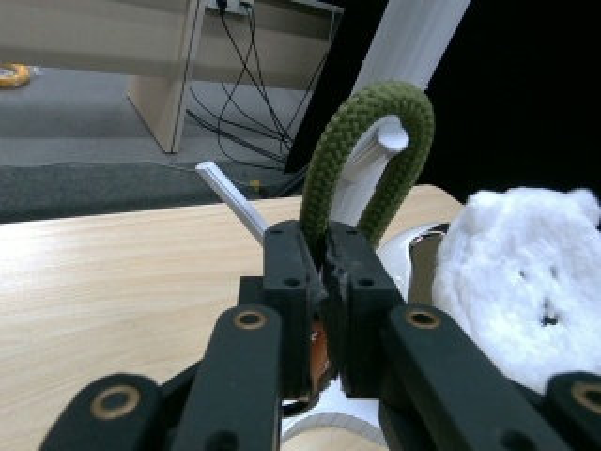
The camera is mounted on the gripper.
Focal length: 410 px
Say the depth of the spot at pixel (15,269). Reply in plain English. 27.7cm.
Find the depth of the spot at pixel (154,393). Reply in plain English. 5.6cm from the camera.
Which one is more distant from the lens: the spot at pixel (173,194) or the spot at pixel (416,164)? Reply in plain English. My answer is the spot at pixel (173,194).
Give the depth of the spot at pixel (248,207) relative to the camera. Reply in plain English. It's 16.2cm away.
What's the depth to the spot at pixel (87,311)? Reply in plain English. Looks like 27.2cm.
